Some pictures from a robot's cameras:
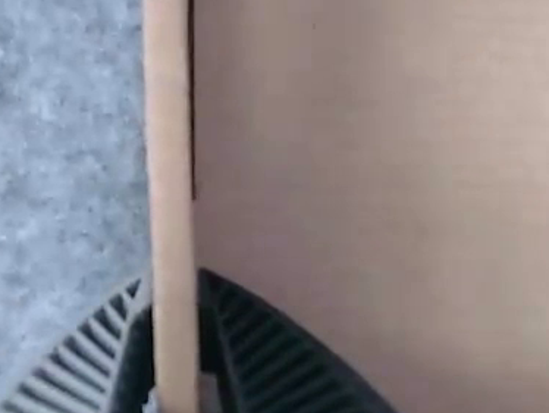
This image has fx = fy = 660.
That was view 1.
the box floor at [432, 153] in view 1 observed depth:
5.7 inches
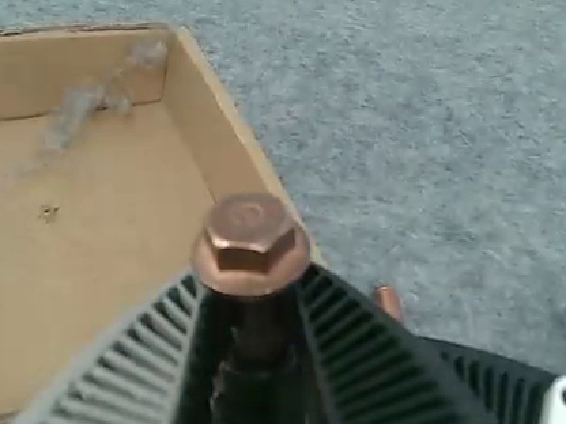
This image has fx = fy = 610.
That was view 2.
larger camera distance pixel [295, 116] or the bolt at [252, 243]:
Pixel [295, 116]
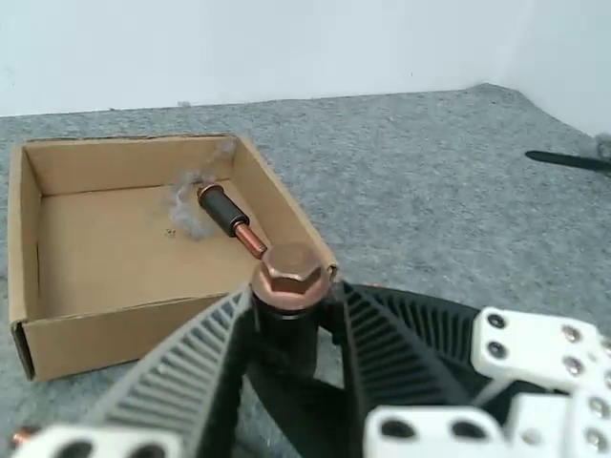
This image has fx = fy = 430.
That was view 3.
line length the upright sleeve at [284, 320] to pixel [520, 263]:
11.6 inches
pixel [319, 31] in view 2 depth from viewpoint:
16.8 inches
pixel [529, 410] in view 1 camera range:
5.8 inches
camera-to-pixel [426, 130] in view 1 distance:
5.7 inches
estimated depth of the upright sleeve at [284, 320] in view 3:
4.7 inches
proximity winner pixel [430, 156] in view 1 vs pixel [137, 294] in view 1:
Pixel [137, 294] in view 1
